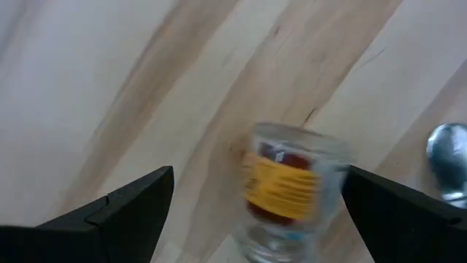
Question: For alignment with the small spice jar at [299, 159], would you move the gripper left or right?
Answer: Right, judging by the image.

